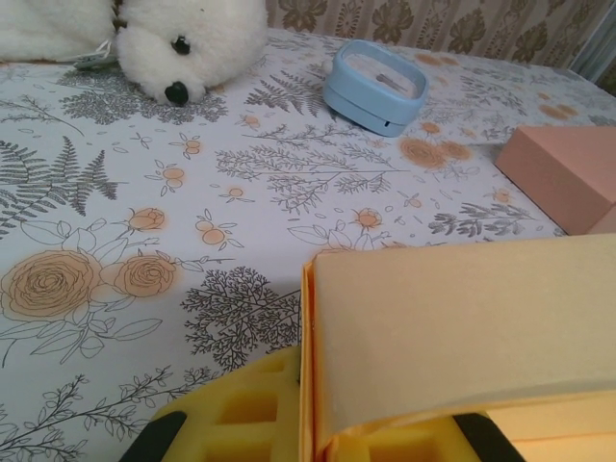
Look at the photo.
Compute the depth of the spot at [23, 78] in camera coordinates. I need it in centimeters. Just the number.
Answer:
28.3
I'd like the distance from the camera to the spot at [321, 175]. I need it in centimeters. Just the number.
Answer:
28.1
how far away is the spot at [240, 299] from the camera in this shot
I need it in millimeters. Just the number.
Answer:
191
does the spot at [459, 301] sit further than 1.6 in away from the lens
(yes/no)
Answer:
Yes.
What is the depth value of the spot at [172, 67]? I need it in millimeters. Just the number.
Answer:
277
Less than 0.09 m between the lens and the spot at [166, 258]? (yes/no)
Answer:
No.
